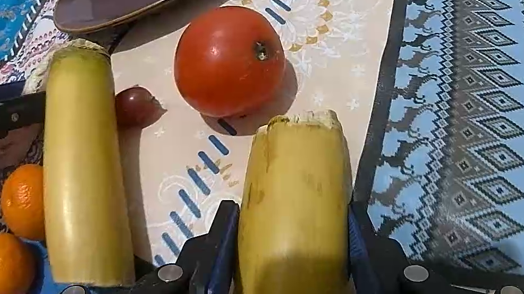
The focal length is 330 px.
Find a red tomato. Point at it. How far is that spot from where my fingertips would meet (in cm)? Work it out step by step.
Where the fingertips would meet: pixel (290, 223), depth ~ 12.9 cm
Red tomato: pixel (230, 54), depth ~ 12.0 cm
Ahead = object depth - fingertip depth = 12.0 - 12.9 = -0.9 cm
Right of the fingertips ~ -2.3 cm
Down from the fingertips ~ -6.6 cm
Straight-line distance = sqrt(ahead**2 + right**2 + down**2) = sqrt((-0.9)**2 + (-2.3)**2 + (-6.6)**2) = 7.0 cm
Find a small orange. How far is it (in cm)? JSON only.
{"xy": [23, 215], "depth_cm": 10.8}
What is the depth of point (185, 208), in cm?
12.9
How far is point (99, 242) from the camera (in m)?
0.100
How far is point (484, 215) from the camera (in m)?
0.103
